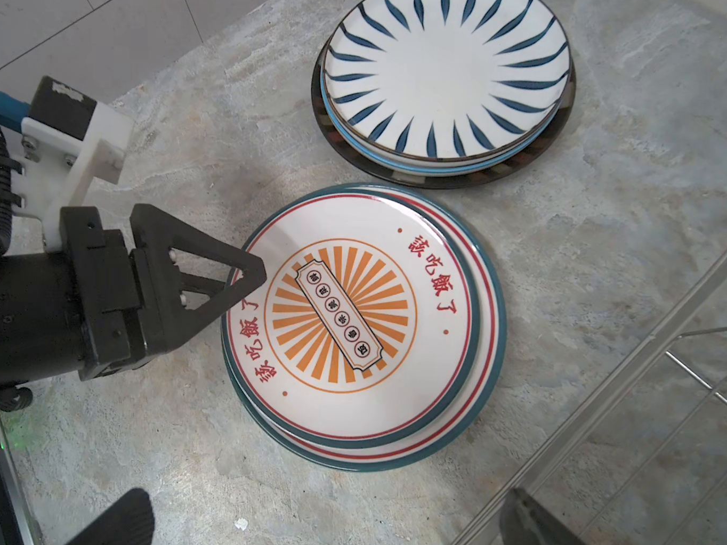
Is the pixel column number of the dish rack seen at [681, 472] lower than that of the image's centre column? no
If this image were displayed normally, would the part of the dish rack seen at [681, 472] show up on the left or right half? right
